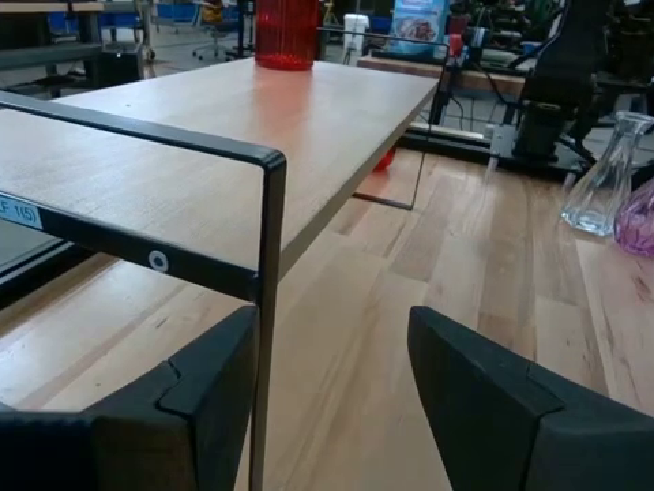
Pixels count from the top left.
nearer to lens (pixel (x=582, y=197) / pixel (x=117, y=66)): pixel (x=582, y=197)
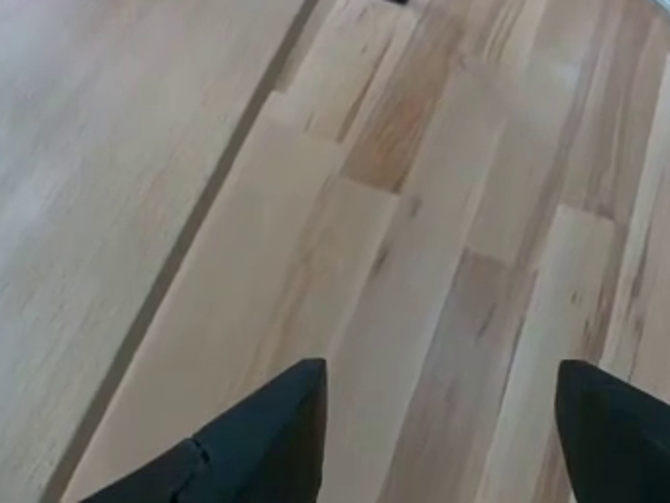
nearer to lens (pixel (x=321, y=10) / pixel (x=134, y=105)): pixel (x=134, y=105)
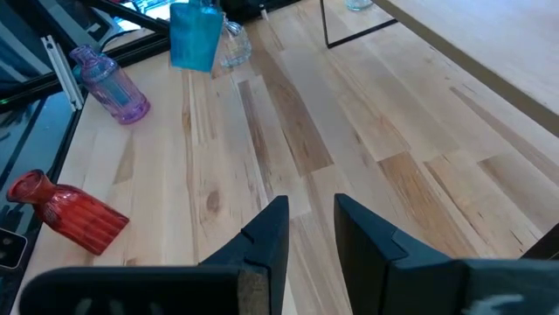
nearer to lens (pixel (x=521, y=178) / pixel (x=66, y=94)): pixel (x=521, y=178)
